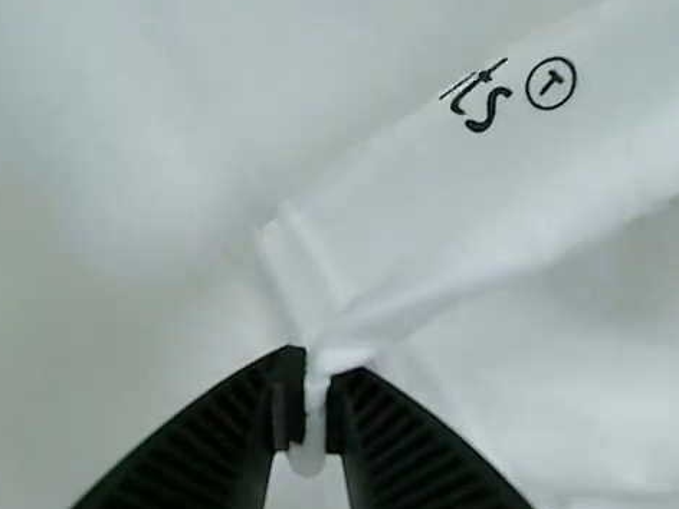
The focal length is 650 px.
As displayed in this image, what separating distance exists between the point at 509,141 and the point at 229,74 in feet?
0.39

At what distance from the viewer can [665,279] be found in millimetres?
197

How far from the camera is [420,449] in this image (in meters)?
0.10

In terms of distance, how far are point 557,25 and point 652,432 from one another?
12.9cm

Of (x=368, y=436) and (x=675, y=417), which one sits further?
(x=675, y=417)

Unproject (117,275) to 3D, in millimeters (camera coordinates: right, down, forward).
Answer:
(-83, 8, 244)

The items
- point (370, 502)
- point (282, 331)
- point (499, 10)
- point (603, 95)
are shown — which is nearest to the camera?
point (370, 502)

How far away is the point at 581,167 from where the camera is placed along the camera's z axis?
0.14m

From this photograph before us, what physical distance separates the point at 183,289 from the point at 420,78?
0.367ft

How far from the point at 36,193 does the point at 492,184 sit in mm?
183

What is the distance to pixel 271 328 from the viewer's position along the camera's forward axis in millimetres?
232

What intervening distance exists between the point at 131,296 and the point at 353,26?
0.412 feet

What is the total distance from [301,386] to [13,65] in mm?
188

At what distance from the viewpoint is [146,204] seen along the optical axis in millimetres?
237

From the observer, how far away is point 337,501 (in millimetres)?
237

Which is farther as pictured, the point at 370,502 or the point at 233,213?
the point at 233,213

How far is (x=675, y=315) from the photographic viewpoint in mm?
198

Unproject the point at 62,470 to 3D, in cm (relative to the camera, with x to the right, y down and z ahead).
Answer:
(-11.2, 8.8, 26.4)

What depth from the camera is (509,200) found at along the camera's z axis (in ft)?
0.45

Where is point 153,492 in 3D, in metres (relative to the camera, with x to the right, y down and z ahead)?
(-0.026, 0.033, 0.090)

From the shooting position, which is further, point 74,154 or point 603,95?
point 74,154

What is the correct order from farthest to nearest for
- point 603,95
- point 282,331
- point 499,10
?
point 282,331, point 499,10, point 603,95

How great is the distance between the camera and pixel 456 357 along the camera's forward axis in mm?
216
